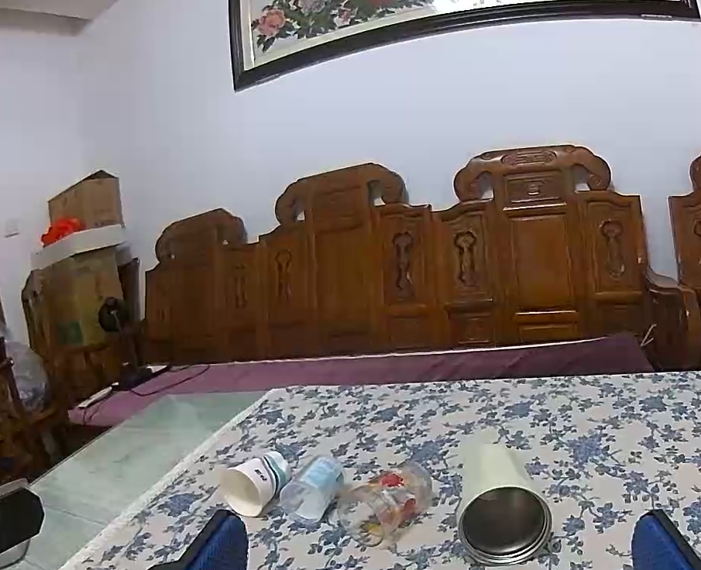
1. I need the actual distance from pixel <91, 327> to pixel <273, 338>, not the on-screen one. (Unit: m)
0.91
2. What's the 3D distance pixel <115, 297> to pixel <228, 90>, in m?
1.08
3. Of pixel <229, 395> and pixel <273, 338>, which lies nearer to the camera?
pixel <229, 395>
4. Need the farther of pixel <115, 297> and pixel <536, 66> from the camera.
pixel <115, 297>
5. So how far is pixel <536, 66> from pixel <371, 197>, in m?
0.76
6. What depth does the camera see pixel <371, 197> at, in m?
1.74
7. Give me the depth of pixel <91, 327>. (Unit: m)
1.97
